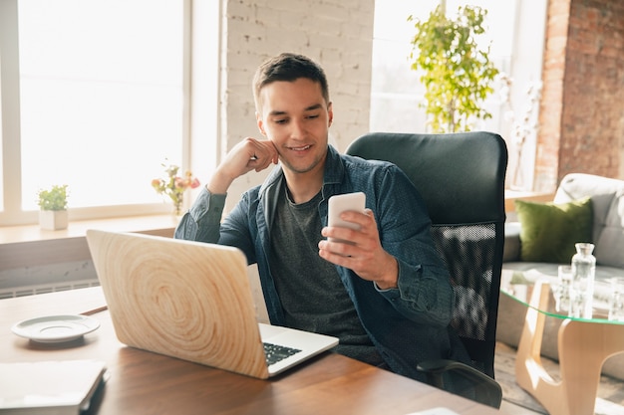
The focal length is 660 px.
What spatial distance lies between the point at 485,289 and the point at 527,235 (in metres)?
2.18

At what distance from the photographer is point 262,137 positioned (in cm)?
324

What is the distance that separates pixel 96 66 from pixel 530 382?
7.61ft

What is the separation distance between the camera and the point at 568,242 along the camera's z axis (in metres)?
3.54

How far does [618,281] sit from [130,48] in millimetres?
2292

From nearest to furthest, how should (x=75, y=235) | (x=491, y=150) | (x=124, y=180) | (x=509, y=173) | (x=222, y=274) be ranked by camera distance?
(x=222, y=274) < (x=491, y=150) < (x=75, y=235) < (x=124, y=180) < (x=509, y=173)

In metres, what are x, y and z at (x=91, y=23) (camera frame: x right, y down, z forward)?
(-0.98, -0.82, 2.90)

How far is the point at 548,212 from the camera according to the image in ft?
11.7

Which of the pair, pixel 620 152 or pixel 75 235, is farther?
pixel 620 152

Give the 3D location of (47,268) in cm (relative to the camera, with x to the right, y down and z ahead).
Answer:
(-105, 24, 261)

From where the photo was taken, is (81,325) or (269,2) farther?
(269,2)

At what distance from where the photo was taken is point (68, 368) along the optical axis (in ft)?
3.28

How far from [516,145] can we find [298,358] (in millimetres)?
4202

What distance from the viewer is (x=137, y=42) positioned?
3055 millimetres

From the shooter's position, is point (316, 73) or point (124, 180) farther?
point (124, 180)

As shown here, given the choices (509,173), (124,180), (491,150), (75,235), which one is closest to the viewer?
(491,150)

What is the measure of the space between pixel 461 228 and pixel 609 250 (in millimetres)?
2324

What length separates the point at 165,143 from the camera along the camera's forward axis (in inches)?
126

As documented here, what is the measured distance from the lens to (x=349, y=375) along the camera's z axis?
1.07 meters

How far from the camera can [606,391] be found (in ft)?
9.02

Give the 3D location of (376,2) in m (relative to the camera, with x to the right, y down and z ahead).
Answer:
(0.40, -1.29, 4.11)

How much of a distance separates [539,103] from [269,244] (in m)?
3.90

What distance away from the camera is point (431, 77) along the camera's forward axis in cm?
405
